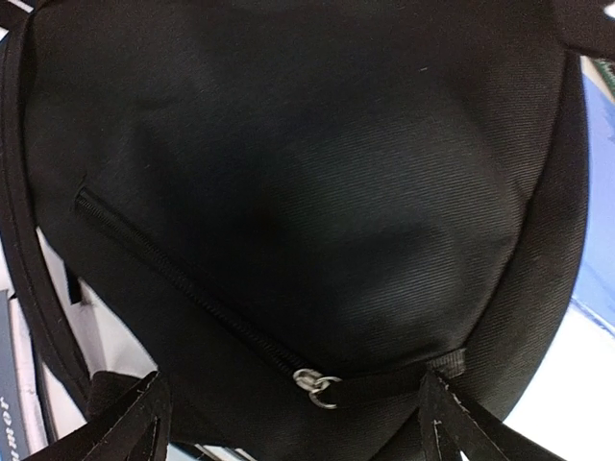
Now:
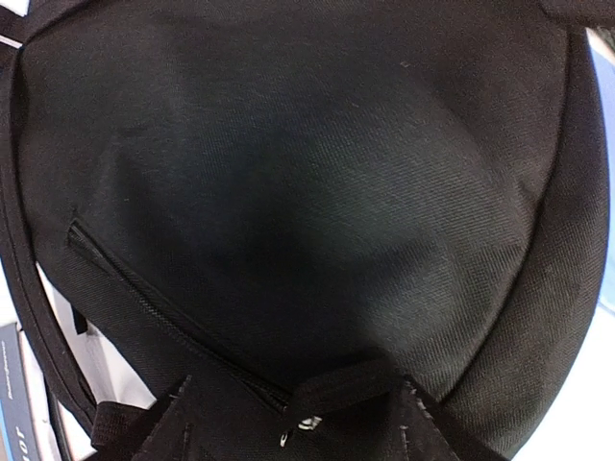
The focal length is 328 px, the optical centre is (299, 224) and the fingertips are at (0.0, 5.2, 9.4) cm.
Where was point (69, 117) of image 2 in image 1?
[83, 84]
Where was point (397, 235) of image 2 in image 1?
[406, 218]
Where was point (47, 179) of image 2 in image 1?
[56, 143]
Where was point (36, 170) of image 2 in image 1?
[43, 133]
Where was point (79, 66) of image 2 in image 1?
[95, 36]
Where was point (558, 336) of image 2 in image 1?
[541, 317]
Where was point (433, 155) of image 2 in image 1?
[443, 150]
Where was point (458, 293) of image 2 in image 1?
[458, 273]
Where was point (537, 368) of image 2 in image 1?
[523, 345]
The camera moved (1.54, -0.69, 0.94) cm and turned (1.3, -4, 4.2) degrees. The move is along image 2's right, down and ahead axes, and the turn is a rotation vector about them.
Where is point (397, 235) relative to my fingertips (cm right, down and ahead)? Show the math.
In image 1: (406, 218)
Lens distortion: small
Without the rotation = (406, 218) rotated by (-1.3, 4, -4.2) degrees = (431, 217)
Disparity in x = 431 - 397 = 34 px
Pixels from centre = 431 - 299 = 132 px
Depth = (focal length * move right - pixels from centre * move ahead) / disparity = (328 * 1.54 - 132 * 0.94) / 34 = (505.12 - 124.08) / 34 = 381.04 / 34 = 11.2 cm
Right of the camera: about 3.5 cm
Down from the camera: about 0.4 cm
From the fingertips = (right, down, depth) - fingertips = (3.5, 0.4, 11.2) - (0.0, 5.2, 9.4) = (3.5, -4.8, 1.8) cm
Between the fingers? no
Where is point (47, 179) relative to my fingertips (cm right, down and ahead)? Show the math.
In image 1: (56, 143)
Lens distortion: too large to triangulate
Estimated depth: about 16.0 cm
Right of the camera: about -15.6 cm
Down from the camera: about -2.8 cm
From the fingertips = (right, down, depth) - fingertips = (-15.6, -2.8, 16.0) - (0.0, 5.2, 9.4) = (-15.6, -8.0, 6.6) cm
Between the fingers? no
